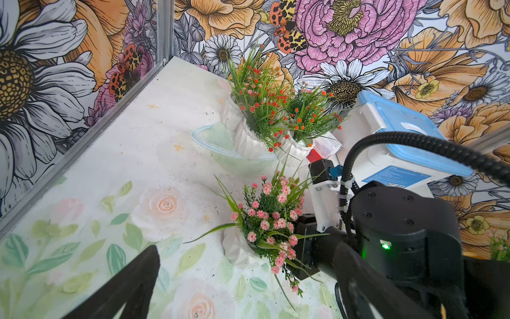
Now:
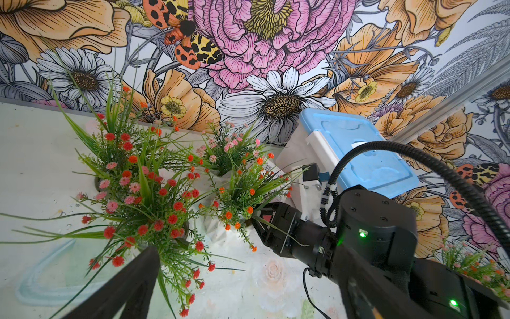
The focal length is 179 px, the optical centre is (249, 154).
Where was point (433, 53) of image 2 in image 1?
[505, 57]
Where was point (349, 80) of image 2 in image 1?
[409, 75]
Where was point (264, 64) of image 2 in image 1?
[336, 54]
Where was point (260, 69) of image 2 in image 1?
[331, 58]
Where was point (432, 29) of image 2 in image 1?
[499, 34]
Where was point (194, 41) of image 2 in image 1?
[291, 34]
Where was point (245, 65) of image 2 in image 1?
[321, 54]
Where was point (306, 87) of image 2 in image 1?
[367, 77]
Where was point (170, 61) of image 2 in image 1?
[273, 46]
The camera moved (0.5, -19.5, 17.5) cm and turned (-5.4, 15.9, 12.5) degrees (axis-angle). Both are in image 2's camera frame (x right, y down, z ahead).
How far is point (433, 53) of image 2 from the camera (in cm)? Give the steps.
Match in image 1: (505, 57)
Lens distortion: small, but non-square pixels can throw off triangulation
Estimated depth ~ 46.7 cm
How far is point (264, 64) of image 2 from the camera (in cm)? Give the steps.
Match in image 1: (336, 54)
Lens distortion: small, but non-square pixels can throw off triangulation
Estimated depth ~ 40.5 cm
